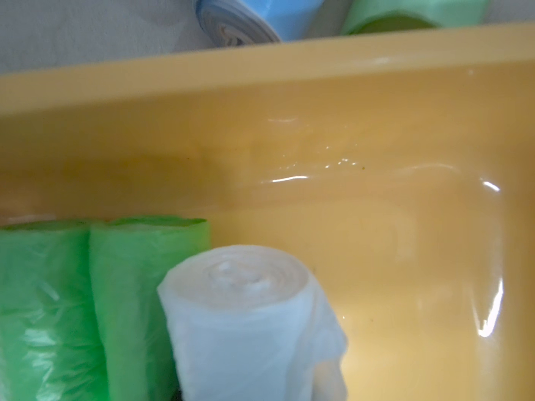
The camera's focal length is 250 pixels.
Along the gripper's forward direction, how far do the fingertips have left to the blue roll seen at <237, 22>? 4.5 cm.
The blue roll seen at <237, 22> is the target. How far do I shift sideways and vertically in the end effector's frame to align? Left 0.4 cm, up 10.5 cm.
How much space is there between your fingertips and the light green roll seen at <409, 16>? 12.9 cm.
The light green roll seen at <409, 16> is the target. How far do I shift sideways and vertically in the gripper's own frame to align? Right 5.5 cm, up 10.7 cm.
